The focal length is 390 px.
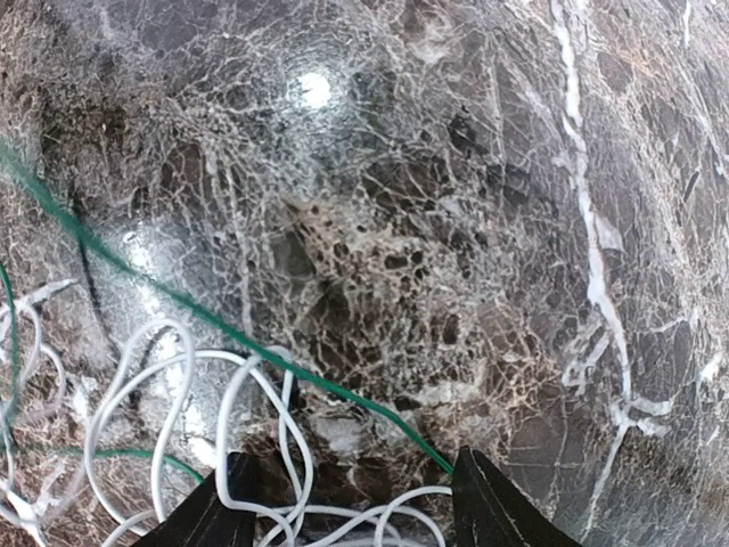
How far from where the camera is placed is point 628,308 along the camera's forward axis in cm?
10.0

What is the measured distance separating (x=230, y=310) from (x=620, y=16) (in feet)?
0.56

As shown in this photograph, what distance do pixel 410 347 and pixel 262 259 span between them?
0.04 metres

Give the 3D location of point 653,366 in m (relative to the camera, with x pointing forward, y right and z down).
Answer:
(0.100, 0.099, 0.030)

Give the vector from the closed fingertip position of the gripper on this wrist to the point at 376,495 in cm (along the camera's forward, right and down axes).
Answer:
(0.4, 0.6, 1.0)

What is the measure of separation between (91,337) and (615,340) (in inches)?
6.15

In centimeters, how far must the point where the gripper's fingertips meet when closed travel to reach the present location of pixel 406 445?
1.5

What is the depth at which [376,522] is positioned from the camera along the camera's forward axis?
97mm

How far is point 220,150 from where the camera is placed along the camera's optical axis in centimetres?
9.7

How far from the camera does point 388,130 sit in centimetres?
9.8

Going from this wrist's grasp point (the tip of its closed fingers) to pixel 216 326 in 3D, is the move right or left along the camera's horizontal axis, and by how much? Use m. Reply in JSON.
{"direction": "left", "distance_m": 0.036}

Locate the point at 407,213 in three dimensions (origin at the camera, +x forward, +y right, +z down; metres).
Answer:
(0.098, 0.014, -0.015)

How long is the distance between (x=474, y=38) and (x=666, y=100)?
0.08 metres

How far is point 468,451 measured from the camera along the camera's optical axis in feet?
0.30

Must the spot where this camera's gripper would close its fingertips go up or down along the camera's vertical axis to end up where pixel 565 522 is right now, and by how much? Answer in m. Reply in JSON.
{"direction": "down", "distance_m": 0.030}

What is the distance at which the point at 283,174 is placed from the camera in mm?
97

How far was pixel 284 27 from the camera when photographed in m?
0.10

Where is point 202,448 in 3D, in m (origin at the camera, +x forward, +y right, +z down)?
(0.096, -0.042, 0.048)

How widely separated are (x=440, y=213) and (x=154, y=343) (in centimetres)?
8.4

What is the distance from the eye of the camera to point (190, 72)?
0.10 metres

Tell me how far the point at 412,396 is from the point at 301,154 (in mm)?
69

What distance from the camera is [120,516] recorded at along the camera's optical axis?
9.4cm
